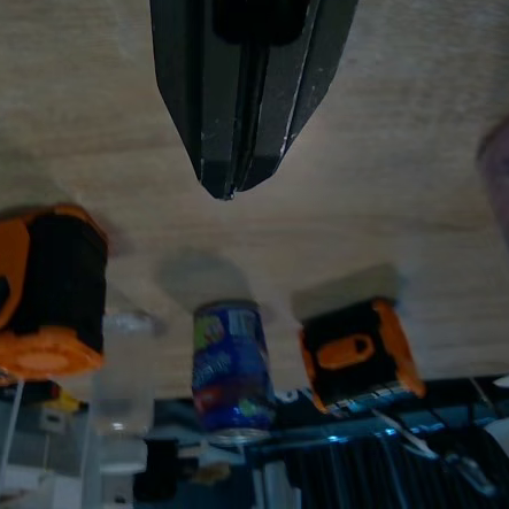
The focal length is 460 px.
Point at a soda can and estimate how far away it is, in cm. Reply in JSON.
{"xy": [231, 379], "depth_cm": 35.0}
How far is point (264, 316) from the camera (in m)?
0.415
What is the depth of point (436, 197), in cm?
27.5
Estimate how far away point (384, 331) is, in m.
0.376
